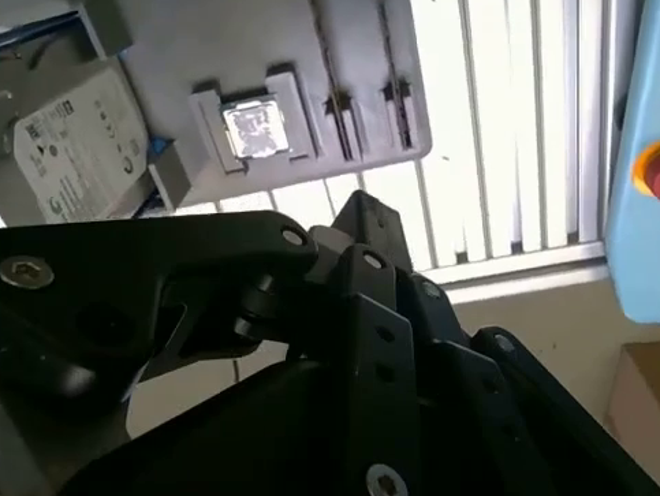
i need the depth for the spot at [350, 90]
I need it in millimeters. 320
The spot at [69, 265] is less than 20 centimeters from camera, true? Yes.
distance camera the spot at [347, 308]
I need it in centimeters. 9
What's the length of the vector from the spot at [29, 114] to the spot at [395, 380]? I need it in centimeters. 22
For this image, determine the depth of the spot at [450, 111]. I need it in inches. 13
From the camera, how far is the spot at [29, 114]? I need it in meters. 0.24
